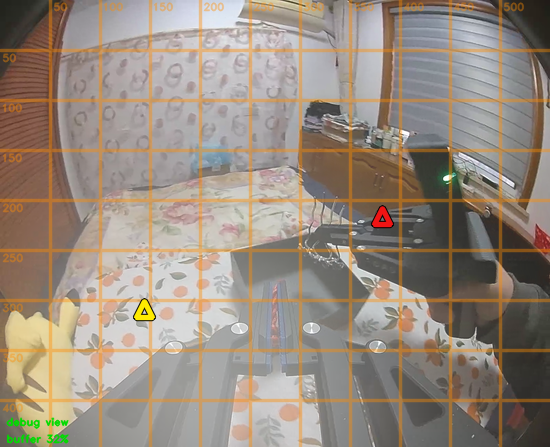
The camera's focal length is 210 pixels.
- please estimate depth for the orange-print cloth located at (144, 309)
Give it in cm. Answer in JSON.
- {"value_cm": 23.7}
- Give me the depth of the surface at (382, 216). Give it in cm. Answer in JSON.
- {"value_cm": 20.7}
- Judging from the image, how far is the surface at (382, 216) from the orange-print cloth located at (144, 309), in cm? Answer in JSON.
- {"value_cm": 31.9}
